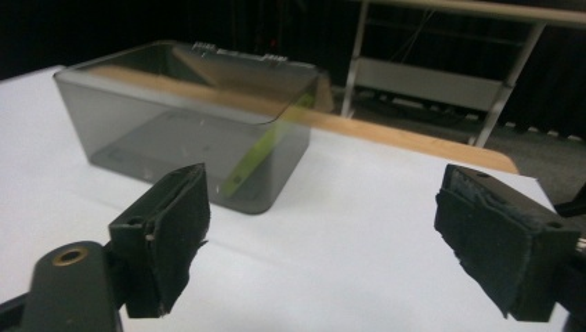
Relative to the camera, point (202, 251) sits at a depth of 0.249 meters.
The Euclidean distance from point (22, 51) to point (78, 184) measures 0.936 meters.
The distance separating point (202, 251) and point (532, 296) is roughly 0.227 meters.
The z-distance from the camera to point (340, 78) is 1.817 meters.
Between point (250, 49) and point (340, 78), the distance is 0.565 meters.
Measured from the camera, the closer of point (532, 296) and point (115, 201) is point (532, 296).
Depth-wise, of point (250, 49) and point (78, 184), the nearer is point (78, 184).
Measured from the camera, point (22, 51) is 0.915 meters away.
